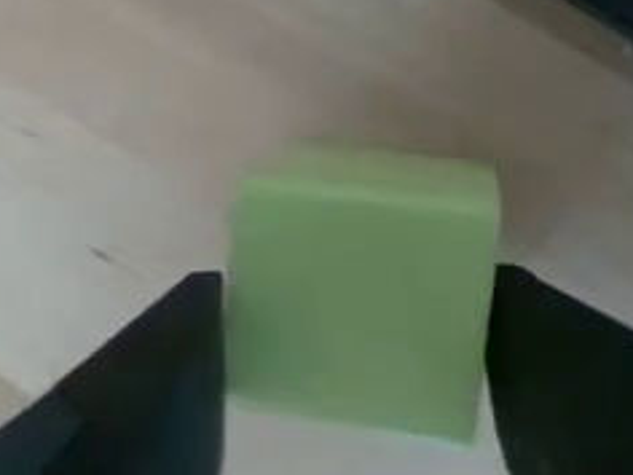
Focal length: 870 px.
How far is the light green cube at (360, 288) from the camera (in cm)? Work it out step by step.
Physical size ≈ 3.0 cm
Edge pixels: (229, 273), (490, 304)
Size in pixels = √((490 − 229)² + (304 − 273)²) = 263 px
Depth = focal length × physical size ÷ size in pixels = 870 × 3.0 ÷ 263 = 9.9 cm
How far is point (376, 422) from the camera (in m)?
0.10
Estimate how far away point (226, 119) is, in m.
0.13
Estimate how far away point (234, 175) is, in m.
0.13
